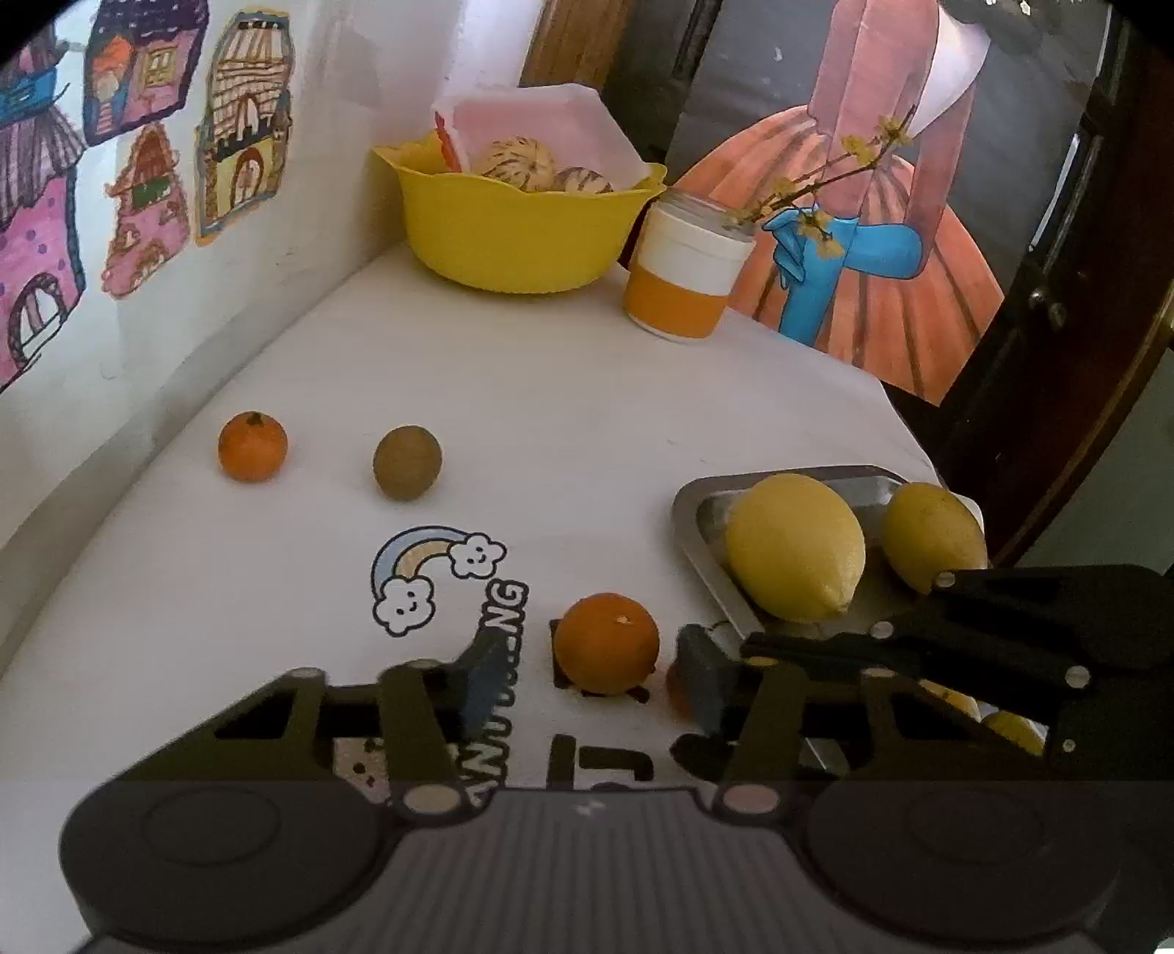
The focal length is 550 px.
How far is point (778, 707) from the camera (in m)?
0.084
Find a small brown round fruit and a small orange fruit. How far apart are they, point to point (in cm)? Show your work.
Small brown round fruit: at (405, 465), depth ≈ 19.4 cm
Small orange fruit: at (605, 641), depth ≈ 15.7 cm
Difference across the image ≈ 9.2 cm
Depth difference = 19.4 − 15.7 = 3.7 cm
Straight-line distance = √(difference across the image² + depth difference²) = √(9.2² + 3.7²) = 9.9 cm
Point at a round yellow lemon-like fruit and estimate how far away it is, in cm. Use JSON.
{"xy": [792, 534], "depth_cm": 18.8}
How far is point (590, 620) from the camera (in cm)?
16.0
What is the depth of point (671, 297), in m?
0.373
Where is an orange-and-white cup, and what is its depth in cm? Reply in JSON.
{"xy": [690, 256], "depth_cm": 34.9}
